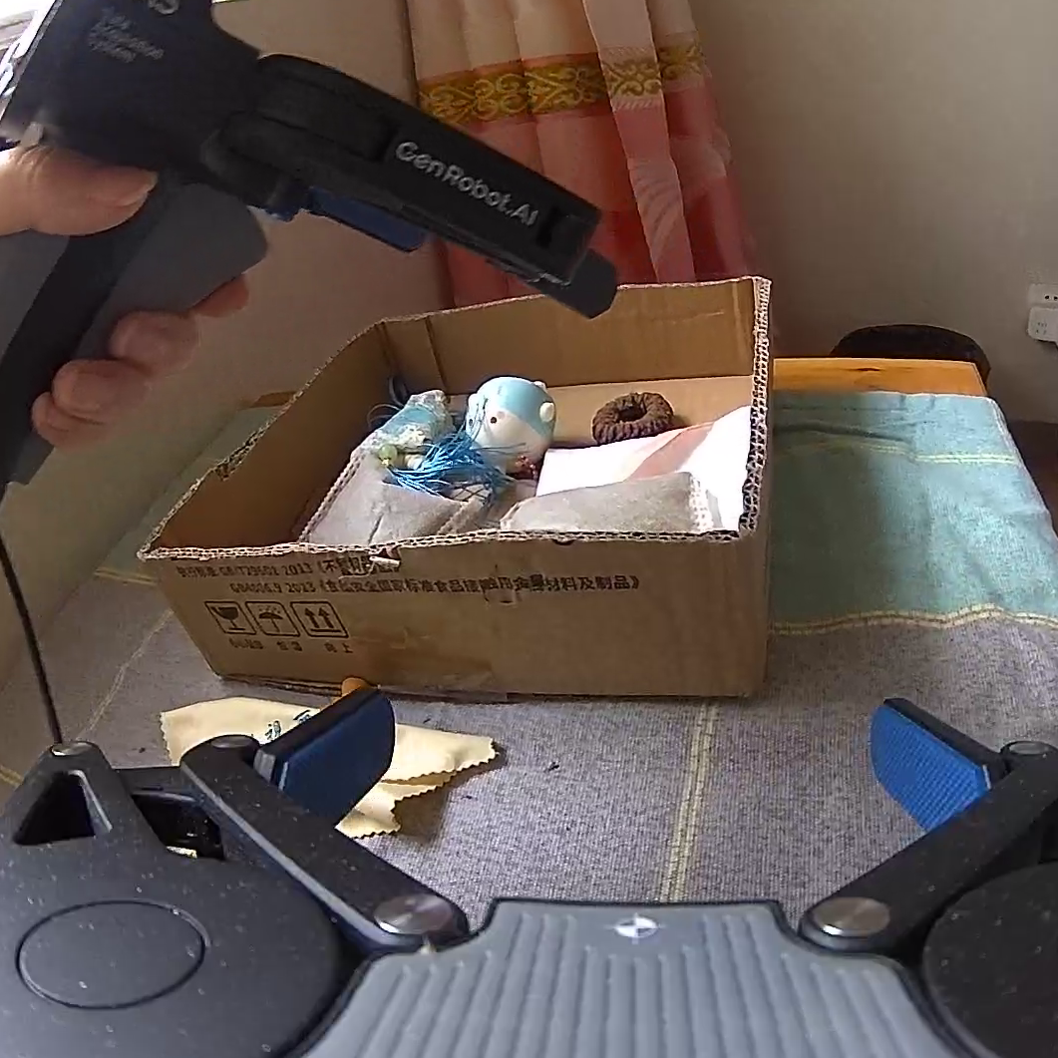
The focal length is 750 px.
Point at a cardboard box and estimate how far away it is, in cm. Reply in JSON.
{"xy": [612, 615], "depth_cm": 23.8}
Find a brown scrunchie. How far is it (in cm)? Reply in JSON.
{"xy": [640, 413], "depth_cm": 39.6}
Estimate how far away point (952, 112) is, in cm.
95.0
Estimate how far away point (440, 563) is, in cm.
23.3
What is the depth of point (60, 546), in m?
0.38
